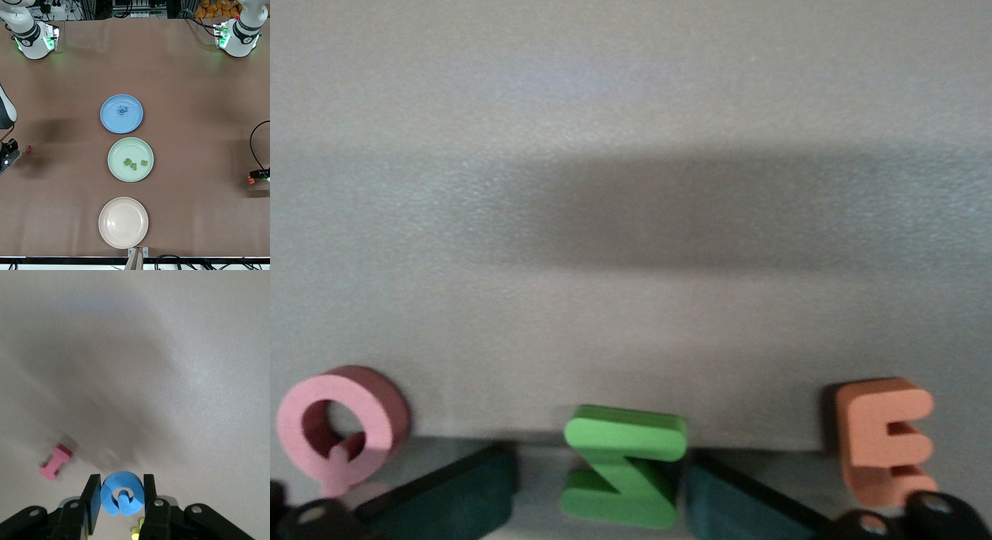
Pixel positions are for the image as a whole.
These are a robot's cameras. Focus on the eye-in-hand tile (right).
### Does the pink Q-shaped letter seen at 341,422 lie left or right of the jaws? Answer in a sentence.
The answer is left.

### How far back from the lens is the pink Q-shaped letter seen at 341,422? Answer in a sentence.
It's 12.6 centimeters away.

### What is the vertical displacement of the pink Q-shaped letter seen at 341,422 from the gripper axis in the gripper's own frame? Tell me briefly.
Looks like 2.3 centimeters up.

